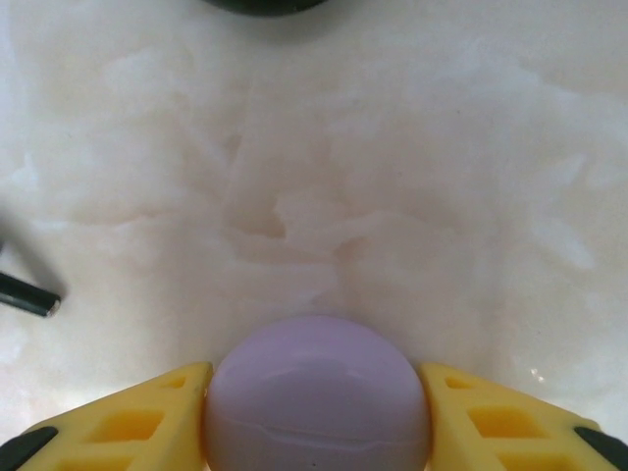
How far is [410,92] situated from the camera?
80 millimetres

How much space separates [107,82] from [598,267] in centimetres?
11.6

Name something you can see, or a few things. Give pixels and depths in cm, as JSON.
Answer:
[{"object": "pale purple round charging case", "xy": [316, 412], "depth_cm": 7.3}]

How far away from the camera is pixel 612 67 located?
3.05 inches

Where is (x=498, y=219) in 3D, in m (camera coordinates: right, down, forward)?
(0.041, -0.005, 0.085)

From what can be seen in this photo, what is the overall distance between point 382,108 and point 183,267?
0.189 feet

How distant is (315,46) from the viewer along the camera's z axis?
7.9 cm

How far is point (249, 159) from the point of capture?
0.279 ft

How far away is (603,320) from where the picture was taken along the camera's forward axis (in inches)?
3.51

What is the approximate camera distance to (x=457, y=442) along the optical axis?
64 mm

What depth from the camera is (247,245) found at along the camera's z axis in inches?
3.52

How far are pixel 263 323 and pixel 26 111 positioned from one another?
72 mm

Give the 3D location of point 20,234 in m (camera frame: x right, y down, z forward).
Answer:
(-0.070, -0.001, 0.091)

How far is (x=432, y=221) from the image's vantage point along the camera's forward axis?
8.6cm

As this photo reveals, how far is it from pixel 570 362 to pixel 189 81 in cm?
10.9
